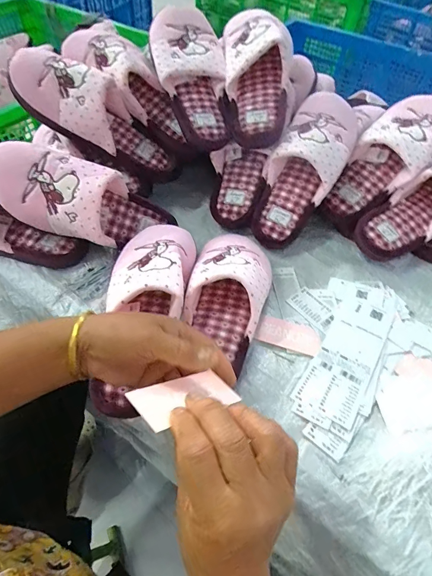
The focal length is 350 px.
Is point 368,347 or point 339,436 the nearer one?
point 339,436

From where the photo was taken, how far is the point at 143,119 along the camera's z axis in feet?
1.816

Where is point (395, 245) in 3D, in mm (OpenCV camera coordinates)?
(272, -64, 536)

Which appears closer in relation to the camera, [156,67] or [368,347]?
[368,347]

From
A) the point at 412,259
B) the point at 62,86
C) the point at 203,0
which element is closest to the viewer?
the point at 62,86

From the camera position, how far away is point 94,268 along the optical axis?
20.14 inches

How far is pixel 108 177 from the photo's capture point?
46.9 cm

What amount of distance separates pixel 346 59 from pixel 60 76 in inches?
42.77

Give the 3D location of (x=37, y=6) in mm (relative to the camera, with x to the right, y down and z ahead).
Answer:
(-542, -851, 1071)

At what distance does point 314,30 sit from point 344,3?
0.600 meters

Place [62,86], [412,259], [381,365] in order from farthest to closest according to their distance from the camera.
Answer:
[412,259], [62,86], [381,365]

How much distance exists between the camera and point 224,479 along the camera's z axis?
0.732ft

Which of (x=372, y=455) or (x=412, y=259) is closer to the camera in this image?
(x=372, y=455)

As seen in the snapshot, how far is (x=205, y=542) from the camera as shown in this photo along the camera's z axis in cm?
21.7

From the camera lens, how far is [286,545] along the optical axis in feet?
1.328

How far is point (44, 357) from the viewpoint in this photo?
0.305 m

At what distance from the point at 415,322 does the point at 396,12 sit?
5.125ft

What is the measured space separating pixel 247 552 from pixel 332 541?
0.652 ft

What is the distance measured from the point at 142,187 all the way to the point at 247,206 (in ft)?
0.583

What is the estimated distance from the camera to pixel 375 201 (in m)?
0.563

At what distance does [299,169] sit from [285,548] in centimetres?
51.3

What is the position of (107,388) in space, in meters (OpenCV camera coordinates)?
(-0.120, 0.110, 0.389)

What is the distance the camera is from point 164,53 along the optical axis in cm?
54.0
